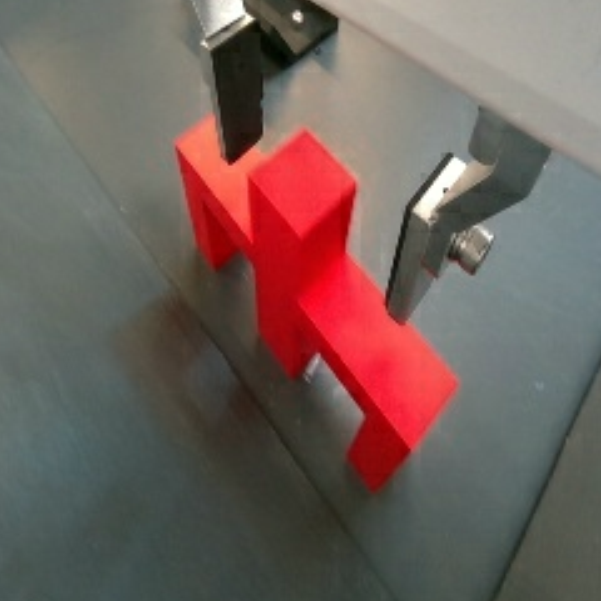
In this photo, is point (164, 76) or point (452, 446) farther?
point (164, 76)

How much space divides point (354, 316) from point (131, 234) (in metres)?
0.154

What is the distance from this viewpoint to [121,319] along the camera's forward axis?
0.216 meters

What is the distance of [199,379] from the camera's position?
0.208 m

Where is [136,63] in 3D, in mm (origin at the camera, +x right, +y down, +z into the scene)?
(-139, -151, 324)

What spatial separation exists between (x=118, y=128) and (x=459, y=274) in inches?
10.25

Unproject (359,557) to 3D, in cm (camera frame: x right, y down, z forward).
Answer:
(2.7, 8.9, 18.1)

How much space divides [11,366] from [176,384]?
0.288 feet

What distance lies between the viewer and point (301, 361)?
0.213 m

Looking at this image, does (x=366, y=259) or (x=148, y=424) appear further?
(x=366, y=259)

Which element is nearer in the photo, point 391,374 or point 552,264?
point 391,374

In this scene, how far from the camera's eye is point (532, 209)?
280 millimetres

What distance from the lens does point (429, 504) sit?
201 millimetres

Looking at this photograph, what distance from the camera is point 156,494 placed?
0.185 metres

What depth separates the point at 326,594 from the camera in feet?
0.570

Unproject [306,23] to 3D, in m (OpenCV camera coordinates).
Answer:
(0.006, -0.184, 0.341)

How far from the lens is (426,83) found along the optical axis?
32.9cm

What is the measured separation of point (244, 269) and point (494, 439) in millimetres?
163

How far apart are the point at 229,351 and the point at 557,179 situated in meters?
0.259

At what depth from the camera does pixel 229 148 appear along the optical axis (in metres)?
0.175

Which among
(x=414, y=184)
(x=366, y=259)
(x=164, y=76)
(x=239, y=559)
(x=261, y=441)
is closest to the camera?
(x=239, y=559)

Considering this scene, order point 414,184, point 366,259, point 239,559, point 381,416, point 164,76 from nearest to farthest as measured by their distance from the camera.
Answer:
1. point 381,416
2. point 239,559
3. point 366,259
4. point 414,184
5. point 164,76

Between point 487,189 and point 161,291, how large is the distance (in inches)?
7.17
